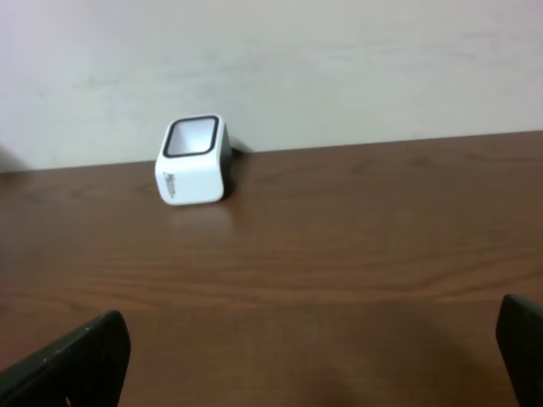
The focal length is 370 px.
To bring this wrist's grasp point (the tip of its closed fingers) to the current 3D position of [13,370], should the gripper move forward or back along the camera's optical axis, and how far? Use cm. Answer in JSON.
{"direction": "back", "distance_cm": 2.6}

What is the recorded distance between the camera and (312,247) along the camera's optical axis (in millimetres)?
391

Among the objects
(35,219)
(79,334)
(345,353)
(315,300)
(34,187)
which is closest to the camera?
(79,334)

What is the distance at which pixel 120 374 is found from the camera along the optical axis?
0.307ft

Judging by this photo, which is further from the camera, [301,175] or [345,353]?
[301,175]

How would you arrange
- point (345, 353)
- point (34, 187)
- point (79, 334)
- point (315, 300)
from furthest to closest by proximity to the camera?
point (34, 187) → point (315, 300) → point (345, 353) → point (79, 334)

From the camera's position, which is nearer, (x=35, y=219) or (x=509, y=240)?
(x=509, y=240)

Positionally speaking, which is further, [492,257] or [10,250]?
[10,250]

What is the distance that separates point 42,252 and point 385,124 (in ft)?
1.671

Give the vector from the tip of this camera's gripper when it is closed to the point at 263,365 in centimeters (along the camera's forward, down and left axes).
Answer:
(18.5, 8.9, 1.4)

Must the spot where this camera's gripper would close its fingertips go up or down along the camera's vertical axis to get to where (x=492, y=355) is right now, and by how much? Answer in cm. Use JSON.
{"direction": "down", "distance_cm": 7.5}

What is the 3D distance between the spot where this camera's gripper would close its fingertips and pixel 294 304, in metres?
0.239

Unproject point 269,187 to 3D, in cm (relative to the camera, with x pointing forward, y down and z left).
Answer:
(52.3, -2.3, 0.1)

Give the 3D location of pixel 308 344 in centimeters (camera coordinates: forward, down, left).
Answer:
(28.9, 11.1, -3.0)

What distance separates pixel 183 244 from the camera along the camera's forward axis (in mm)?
436

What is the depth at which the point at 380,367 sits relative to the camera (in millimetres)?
259

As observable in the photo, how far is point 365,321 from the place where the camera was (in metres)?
0.296

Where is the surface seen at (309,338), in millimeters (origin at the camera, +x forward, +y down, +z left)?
(293, 108, -31)

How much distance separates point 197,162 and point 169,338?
0.233 metres

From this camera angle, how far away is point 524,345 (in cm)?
7.7

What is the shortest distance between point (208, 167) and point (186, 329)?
0.718 ft

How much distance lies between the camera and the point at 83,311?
1.203 ft

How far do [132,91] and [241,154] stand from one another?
20.1 cm

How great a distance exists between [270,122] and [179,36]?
186 millimetres

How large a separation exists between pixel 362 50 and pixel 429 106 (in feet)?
0.450

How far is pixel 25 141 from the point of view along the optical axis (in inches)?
27.49

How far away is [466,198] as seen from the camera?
1.374ft
